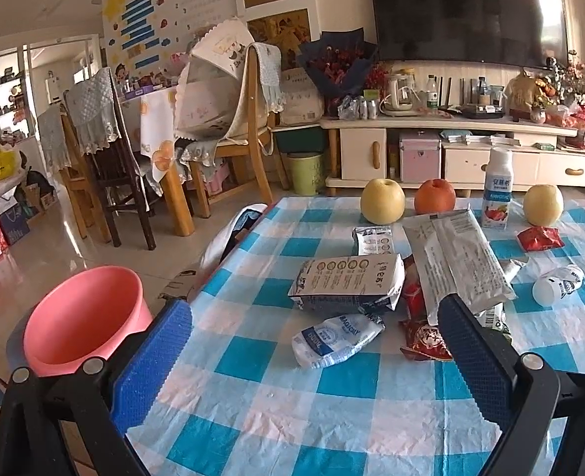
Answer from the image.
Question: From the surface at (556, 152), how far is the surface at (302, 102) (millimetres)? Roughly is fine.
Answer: 1472 mm.

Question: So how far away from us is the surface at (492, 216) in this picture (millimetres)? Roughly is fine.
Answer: 435 mm.

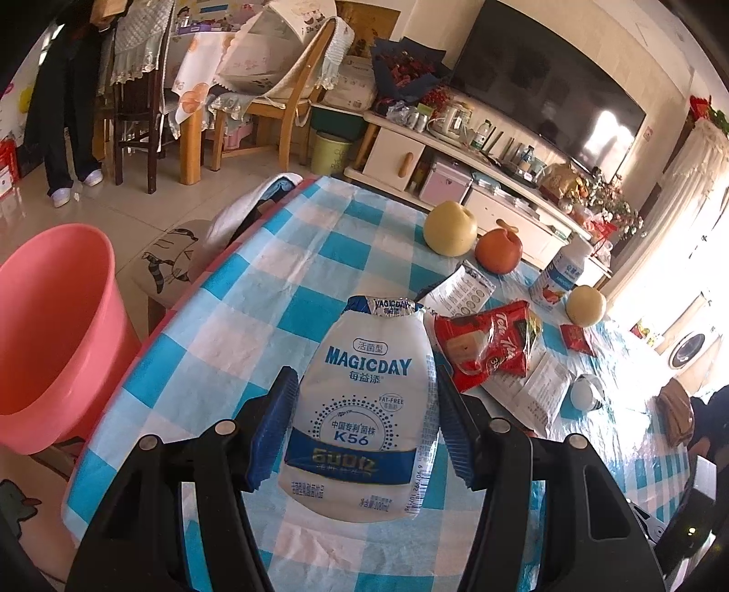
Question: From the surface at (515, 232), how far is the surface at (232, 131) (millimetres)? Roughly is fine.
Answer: 1700 mm.

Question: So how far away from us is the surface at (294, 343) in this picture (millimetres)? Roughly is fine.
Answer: 224 mm.

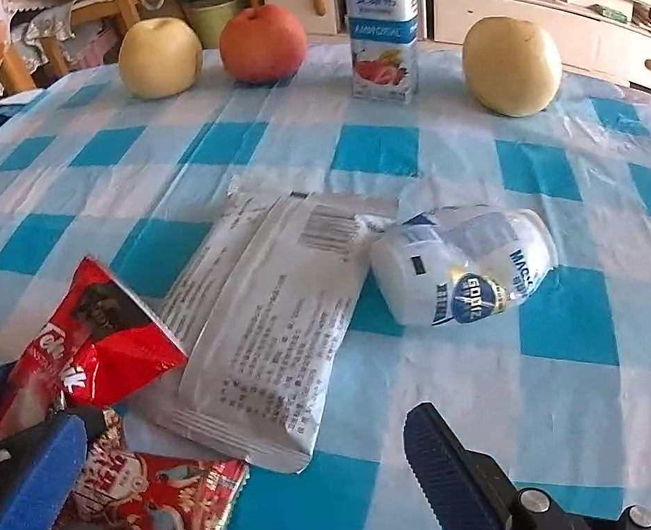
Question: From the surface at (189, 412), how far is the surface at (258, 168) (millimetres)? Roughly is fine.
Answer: 169 mm.

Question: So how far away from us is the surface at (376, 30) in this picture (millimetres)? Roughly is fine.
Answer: 277 mm.

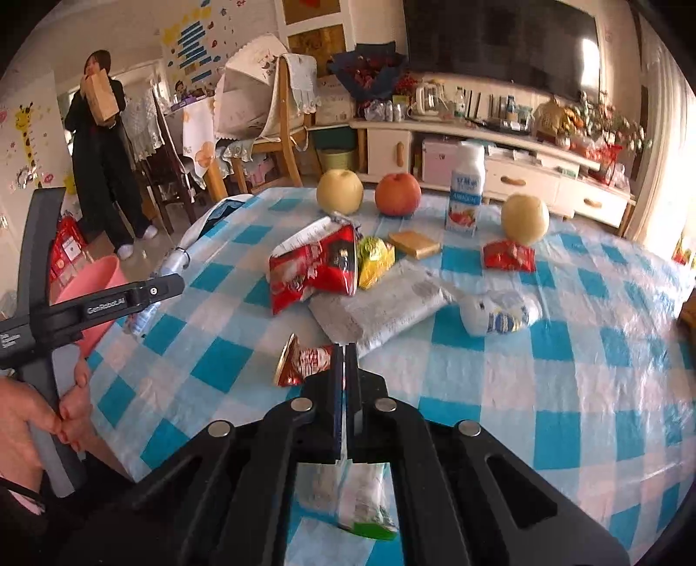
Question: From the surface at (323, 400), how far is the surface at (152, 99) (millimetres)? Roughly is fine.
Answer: 1492 mm.

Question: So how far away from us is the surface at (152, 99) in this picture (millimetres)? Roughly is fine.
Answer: 798 mm.

